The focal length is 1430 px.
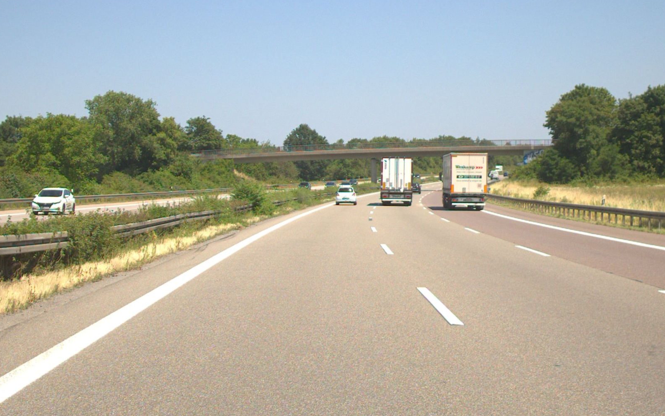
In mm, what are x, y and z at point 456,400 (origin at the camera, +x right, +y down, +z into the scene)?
(914, 1401, 10498)

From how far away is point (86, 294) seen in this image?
2089 cm

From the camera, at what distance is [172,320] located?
16.8 m

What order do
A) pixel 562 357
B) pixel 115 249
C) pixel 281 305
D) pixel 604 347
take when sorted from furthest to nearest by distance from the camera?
pixel 115 249 > pixel 281 305 > pixel 604 347 > pixel 562 357

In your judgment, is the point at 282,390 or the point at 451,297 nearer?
the point at 282,390

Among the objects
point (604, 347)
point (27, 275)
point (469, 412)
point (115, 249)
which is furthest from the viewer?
point (115, 249)

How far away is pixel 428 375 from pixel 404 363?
80 centimetres

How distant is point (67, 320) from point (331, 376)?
5.71m

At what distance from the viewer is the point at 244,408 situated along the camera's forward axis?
10.00m

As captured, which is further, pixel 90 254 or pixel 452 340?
pixel 90 254

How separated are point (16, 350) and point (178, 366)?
198 cm

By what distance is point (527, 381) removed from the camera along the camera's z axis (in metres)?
11.6

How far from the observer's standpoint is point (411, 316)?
56.9 ft

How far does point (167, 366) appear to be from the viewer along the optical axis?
40.6 ft

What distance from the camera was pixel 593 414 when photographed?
988 centimetres

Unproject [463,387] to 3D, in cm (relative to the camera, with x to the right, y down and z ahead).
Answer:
(103, 139, 1118)

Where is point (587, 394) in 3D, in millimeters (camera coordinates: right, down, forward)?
(1941, 1407, 10893)

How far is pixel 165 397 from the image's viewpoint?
34.3 ft

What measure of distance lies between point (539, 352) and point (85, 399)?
5.00 m

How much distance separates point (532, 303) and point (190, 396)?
998cm

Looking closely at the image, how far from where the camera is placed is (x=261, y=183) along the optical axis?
7704cm

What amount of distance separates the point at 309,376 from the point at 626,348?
387 cm

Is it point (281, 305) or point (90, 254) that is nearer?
point (281, 305)
